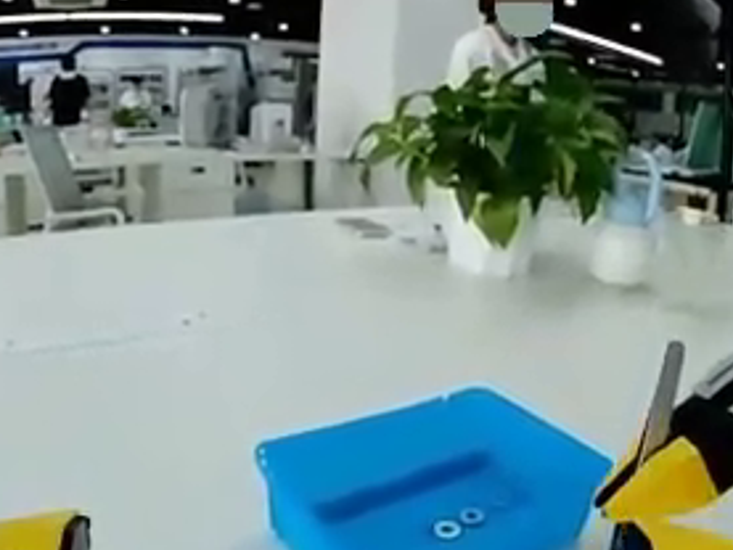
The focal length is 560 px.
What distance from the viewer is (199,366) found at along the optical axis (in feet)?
1.655

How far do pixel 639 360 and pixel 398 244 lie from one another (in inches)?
20.89

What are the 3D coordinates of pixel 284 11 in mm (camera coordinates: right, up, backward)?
(-796, 2553, -4951)

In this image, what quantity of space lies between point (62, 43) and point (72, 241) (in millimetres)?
4763

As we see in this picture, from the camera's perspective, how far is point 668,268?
3.022ft

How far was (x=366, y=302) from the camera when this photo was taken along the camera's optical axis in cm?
70.2

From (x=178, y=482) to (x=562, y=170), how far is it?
606mm

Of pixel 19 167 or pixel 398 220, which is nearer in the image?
pixel 398 220

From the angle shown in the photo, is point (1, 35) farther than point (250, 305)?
Yes

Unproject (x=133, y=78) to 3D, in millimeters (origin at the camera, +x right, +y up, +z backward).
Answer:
(-2216, 1862, -4738)

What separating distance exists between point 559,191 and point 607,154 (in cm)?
9.5

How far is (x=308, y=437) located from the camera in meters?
0.307

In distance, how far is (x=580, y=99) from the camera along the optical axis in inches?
28.61

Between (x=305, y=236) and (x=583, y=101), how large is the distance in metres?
0.557

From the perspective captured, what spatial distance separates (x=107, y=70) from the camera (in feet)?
15.246

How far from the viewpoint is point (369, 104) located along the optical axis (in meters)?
3.324

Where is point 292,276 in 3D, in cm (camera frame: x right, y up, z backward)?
(-10.6, -0.2, -79.5)

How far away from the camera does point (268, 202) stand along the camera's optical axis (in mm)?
4241

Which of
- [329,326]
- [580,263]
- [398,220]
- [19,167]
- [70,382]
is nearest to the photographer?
[70,382]

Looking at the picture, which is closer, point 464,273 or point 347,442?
point 347,442

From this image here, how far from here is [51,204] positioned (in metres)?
1.772

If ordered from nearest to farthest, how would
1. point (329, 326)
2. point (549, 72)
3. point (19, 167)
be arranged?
point (329, 326), point (549, 72), point (19, 167)

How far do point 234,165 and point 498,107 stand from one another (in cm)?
235.1
